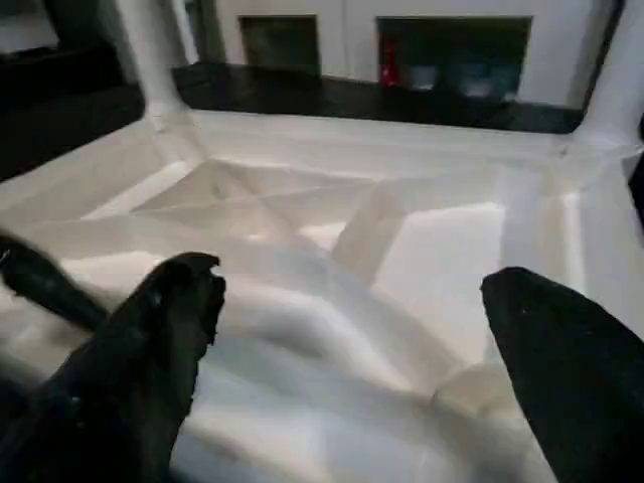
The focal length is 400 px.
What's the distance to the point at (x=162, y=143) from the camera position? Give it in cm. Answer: 47.2 centimeters.
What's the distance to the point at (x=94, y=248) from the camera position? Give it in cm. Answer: 31.4 centimeters.
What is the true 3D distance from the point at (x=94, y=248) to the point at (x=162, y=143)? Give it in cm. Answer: 20.2 centimeters.
